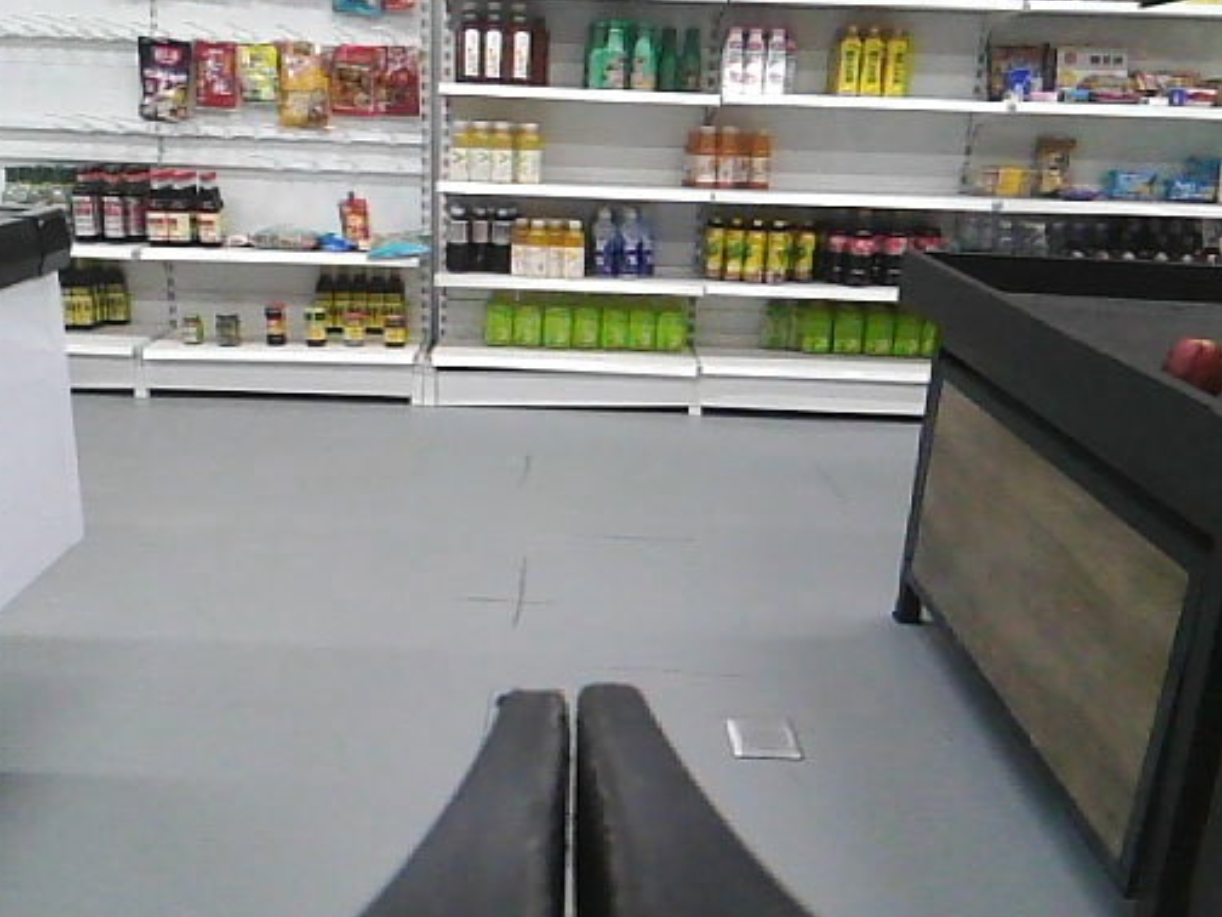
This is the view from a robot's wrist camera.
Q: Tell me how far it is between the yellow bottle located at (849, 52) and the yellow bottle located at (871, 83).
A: 4.8 inches
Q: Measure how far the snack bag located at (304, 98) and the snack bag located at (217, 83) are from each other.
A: 11.6 inches
